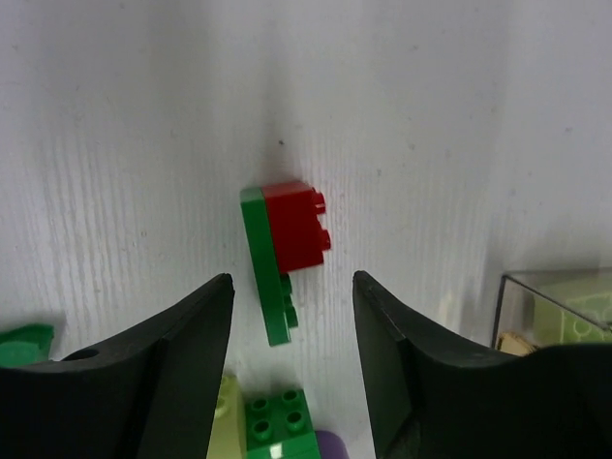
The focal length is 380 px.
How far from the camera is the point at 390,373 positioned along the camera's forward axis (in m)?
0.09

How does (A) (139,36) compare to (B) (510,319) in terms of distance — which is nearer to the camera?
(A) (139,36)

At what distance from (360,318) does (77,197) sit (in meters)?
0.13

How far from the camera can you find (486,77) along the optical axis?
18.1 cm

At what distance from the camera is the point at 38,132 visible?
0.16 metres

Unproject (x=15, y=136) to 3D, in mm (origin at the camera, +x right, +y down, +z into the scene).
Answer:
(-118, -38, 154)

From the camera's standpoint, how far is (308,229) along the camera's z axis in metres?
0.15

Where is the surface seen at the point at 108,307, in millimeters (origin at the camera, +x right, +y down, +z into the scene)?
(-92, 36, 178)

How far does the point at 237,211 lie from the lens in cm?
17.7

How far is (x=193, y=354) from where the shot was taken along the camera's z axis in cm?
10.0

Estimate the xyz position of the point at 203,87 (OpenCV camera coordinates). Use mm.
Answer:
(-43, -60, 162)

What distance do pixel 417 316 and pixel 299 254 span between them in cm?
6.5

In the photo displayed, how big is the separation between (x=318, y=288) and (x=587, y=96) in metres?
0.17

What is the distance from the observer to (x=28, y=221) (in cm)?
16.3

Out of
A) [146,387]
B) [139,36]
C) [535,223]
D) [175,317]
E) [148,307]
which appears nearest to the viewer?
[146,387]

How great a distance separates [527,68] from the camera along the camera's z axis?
0.601 ft

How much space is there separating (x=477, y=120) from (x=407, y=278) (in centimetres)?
8.6

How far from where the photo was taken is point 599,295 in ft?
0.61

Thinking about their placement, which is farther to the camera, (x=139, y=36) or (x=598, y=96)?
(x=598, y=96)

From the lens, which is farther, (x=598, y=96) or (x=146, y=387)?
(x=598, y=96)

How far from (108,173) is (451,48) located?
0.16 m

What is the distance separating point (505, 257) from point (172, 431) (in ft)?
0.61

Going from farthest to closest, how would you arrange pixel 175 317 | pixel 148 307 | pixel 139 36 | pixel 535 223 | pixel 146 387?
pixel 535 223, pixel 148 307, pixel 139 36, pixel 175 317, pixel 146 387
